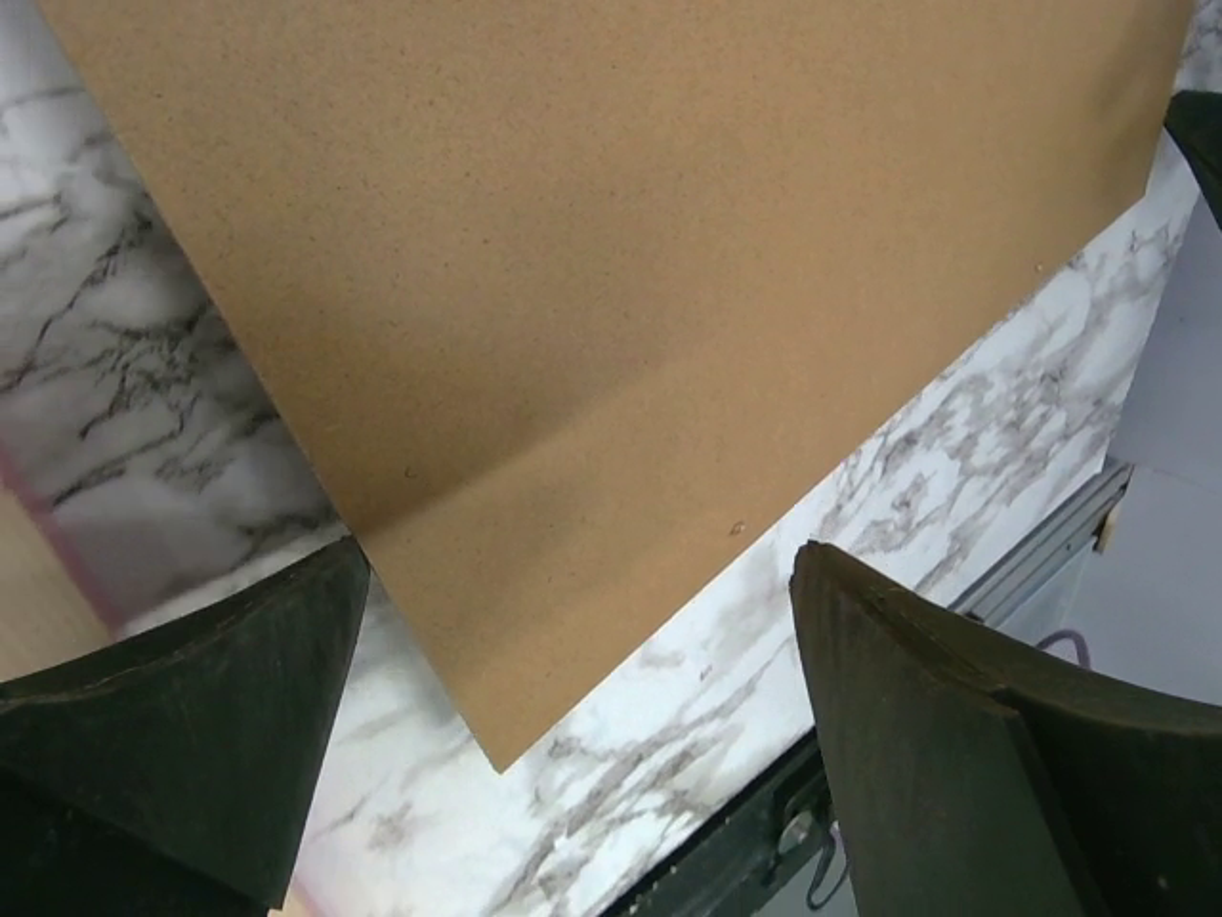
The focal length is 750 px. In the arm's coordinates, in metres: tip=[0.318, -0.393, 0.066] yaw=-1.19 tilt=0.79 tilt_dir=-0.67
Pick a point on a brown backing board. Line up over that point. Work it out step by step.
Brown backing board: pixel (575, 277)
Where the gripper would land: (491, 496)
Error right in the picture ≈ 0.025 m
Error up in the picture ≈ 0.045 m
Picture right, in the arm's axes = (cos(yaw), sin(yaw)) = (cos(-1.19), sin(-1.19)) = (0.372, -0.928)
Picture up, in the arm's axes = (-sin(yaw), cos(yaw)) = (0.928, 0.372)
Move = error right × picture right + error up × picture up = 0.025 × (0.372, -0.928) + 0.045 × (0.928, 0.372) = (0.051, -0.006) m
New position = tip + move = (0.318, -0.393) + (0.051, -0.006) = (0.369, -0.399) m
Distance to move = √(0.051² + (-0.006)²) = 0.051 m
Lined up before moving (within 0.02 m)? 0.051 ≥ 0.02, so no
